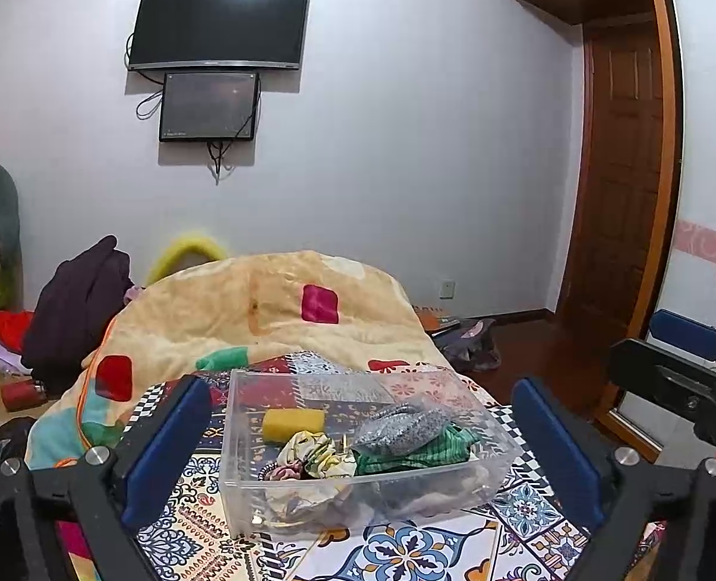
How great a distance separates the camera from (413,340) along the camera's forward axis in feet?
2.697

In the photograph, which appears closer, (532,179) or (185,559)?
(185,559)

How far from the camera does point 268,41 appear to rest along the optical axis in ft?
3.922

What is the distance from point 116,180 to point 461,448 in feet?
5.217

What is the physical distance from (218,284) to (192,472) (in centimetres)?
52.2

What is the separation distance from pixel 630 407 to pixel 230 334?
56.45 inches

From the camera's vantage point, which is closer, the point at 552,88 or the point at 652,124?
the point at 652,124

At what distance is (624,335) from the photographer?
5.431 ft

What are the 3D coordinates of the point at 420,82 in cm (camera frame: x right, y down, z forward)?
(29.6, -99.1, 152.3)

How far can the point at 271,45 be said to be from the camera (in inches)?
47.50

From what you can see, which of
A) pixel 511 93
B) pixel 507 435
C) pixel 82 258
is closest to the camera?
pixel 507 435

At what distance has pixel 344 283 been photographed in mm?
868

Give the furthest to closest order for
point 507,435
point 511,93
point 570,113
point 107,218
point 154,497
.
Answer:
point 570,113, point 511,93, point 107,218, point 507,435, point 154,497

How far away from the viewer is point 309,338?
2.277 feet

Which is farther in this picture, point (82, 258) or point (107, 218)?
point (107, 218)

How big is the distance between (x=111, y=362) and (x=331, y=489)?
0.551m

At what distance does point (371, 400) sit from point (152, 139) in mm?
1421

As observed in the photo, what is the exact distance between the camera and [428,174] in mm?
1697

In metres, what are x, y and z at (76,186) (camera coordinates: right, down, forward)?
(-1.219, -0.432, 1.188)

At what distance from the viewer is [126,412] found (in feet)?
1.683

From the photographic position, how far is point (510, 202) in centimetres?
191.9

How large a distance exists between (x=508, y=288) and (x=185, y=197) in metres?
1.855

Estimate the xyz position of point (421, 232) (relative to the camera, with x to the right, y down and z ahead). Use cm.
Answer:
(31.8, -29.1, 179.6)
